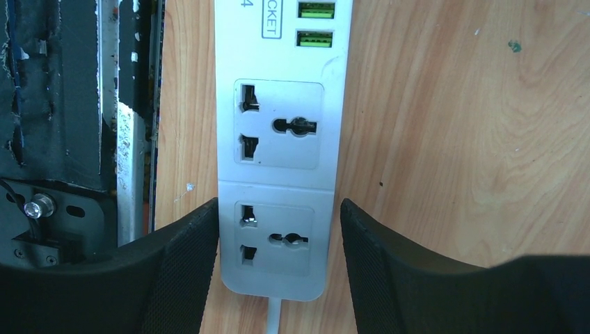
**find the forward offset of the white power strip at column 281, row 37 from the fingertips along the approach axis
In centimetres, please. Format: JSON**
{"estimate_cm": 2.1}

**how far left-right is the white power strip relative to the hand
In centimetres, please. Format: JSON Positive means right.**
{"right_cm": 0.2}

